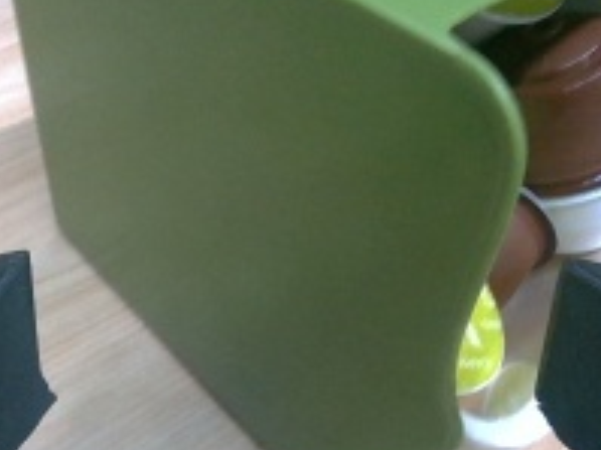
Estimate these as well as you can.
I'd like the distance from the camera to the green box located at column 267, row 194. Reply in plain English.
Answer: About 4.7 inches from the camera.
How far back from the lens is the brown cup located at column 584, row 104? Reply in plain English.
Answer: Its depth is about 6.7 inches.
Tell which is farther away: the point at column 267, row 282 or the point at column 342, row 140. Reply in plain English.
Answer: The point at column 267, row 282 sits farther back.
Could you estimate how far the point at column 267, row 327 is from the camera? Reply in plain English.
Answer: Roughly 5.6 inches.
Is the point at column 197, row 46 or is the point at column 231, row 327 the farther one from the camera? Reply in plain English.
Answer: The point at column 231, row 327 is deeper.
